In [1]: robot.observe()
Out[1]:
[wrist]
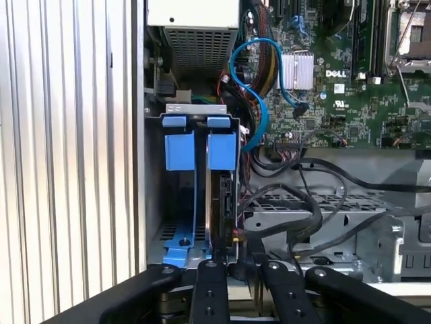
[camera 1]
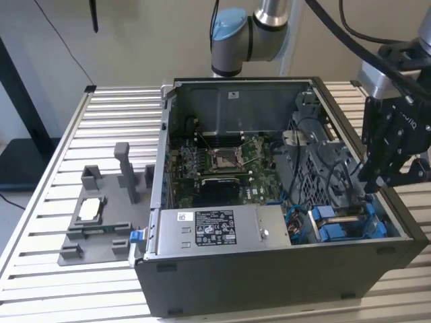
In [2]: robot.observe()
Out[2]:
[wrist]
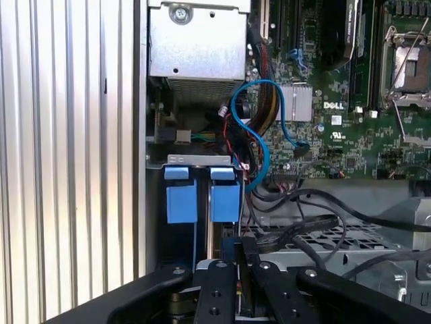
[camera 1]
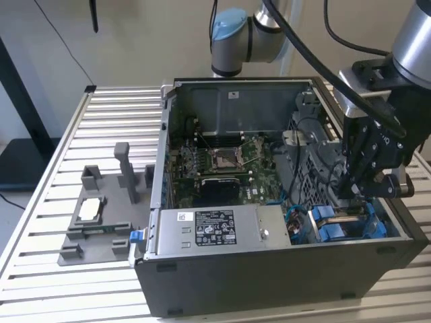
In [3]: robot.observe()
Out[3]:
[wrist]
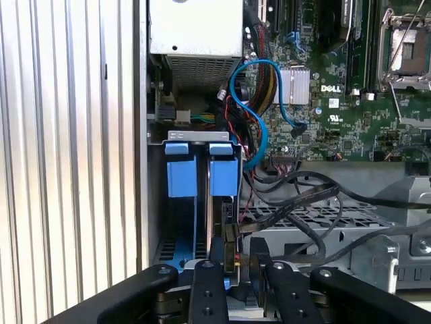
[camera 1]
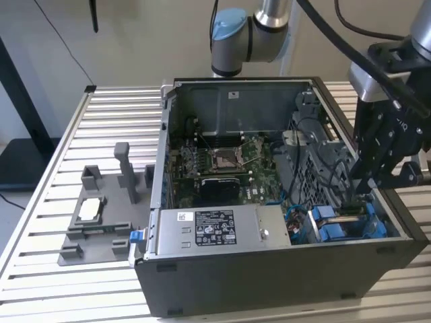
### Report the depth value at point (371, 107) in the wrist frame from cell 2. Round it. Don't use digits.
Thirty-two centimetres

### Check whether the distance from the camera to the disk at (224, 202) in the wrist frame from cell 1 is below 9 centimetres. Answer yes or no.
No

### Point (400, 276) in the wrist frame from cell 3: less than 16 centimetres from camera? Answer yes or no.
No

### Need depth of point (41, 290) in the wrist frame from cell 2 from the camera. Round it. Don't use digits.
Thirty-four centimetres

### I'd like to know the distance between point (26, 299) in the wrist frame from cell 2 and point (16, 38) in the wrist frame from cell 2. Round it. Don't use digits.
Thirty-two centimetres

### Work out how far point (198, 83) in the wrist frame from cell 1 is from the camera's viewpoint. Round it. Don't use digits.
Thirty-two centimetres

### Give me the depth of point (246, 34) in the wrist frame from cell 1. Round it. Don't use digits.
Twenty-nine centimetres

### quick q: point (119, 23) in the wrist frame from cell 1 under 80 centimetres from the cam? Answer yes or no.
Yes

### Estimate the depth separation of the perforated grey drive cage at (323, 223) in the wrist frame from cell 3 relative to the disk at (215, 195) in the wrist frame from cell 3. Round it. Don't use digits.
Eight centimetres

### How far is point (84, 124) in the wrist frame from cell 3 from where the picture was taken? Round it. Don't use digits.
Thirty-four centimetres

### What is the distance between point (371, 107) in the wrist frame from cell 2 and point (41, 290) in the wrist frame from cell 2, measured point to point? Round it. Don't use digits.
Forty-eight centimetres

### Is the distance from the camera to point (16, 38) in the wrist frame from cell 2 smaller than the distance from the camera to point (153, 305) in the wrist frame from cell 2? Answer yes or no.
No

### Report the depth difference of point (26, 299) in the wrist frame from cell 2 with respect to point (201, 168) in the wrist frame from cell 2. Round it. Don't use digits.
Fifteen centimetres

